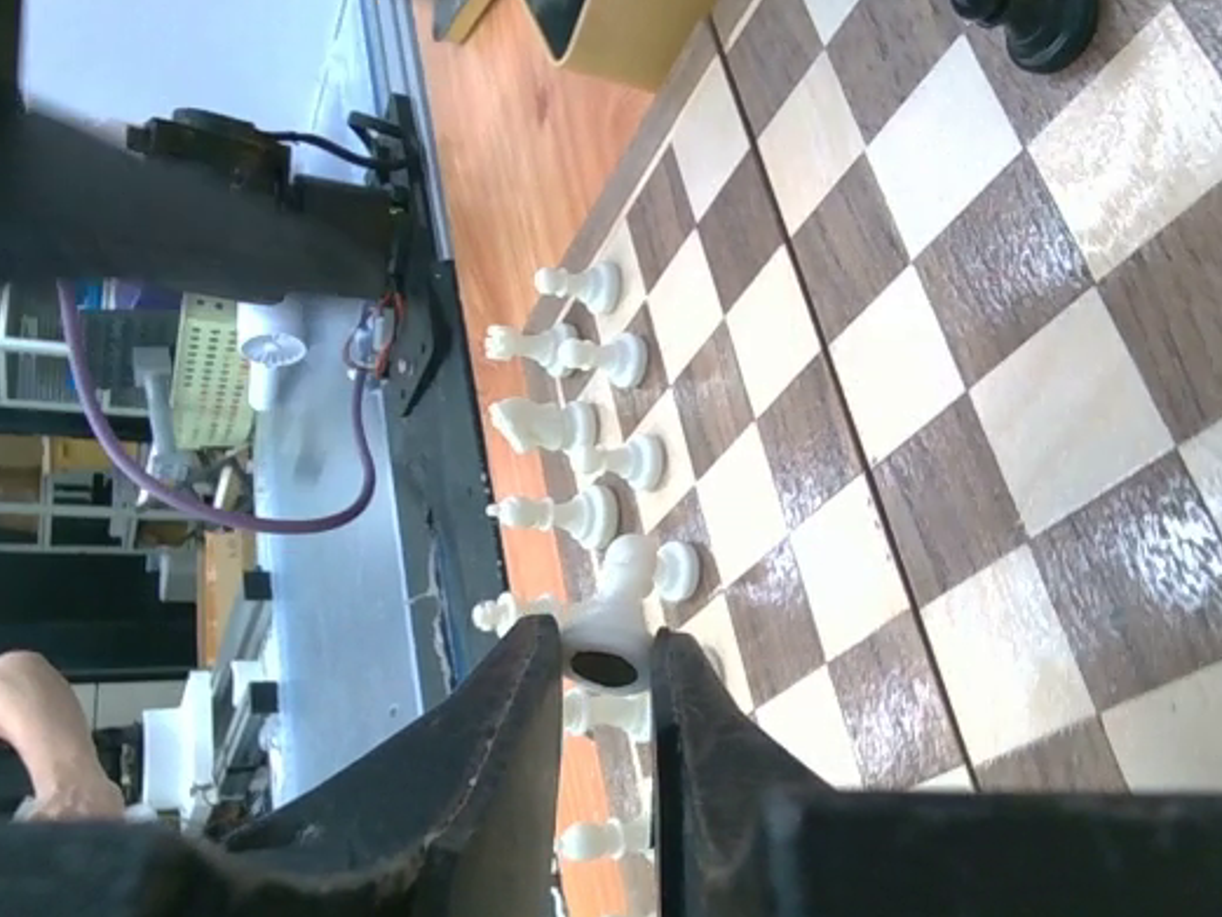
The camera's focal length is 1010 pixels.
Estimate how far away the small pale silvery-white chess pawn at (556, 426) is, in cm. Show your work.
True size: about 3.1 cm
Edges: (496, 426), (596, 426)
Size in pixels = 596 - 496 = 100 px
Depth = focal length * true size / size in pixels = 1010 * 3.1 / 100 = 31.3 cm
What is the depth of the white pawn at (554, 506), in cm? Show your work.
True size: about 3.0 cm
Edges: (519, 497), (618, 525)
Size in pixels = sqrt((618 - 519)^2 + (525 - 497)^2) = 103 px
Depth = focal length * true size / size in pixels = 1010 * 3.0 / 103 = 29.4 cm
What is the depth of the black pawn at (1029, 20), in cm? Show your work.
True size: about 2.2 cm
Edges: (961, 18), (1095, 22)
Size in pixels = sqrt((1095 - 961)^2 + (22 - 18)^2) = 134 px
Depth = focal length * true size / size in pixels = 1010 * 2.2 / 134 = 16.6 cm
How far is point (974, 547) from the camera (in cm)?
18.1
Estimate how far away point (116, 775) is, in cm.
109.6
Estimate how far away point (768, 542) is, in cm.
23.4
